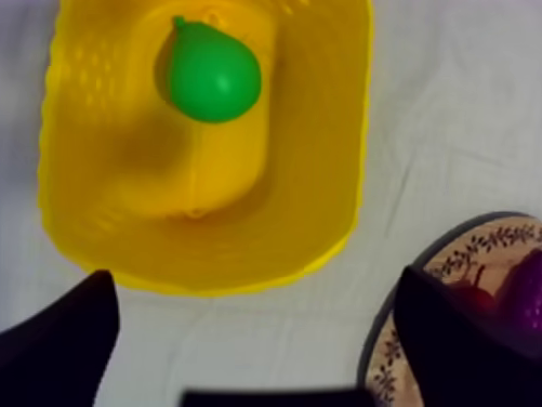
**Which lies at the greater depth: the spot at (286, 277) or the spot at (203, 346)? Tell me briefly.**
It's the spot at (203, 346).

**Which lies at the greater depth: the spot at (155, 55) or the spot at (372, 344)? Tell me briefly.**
It's the spot at (372, 344).

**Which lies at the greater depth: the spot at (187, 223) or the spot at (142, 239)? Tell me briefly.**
It's the spot at (187, 223).

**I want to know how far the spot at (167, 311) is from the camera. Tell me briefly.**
Maybe 35.2 centimetres.

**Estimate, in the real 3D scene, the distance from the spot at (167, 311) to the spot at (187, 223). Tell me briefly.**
Looks like 8.5 centimetres.

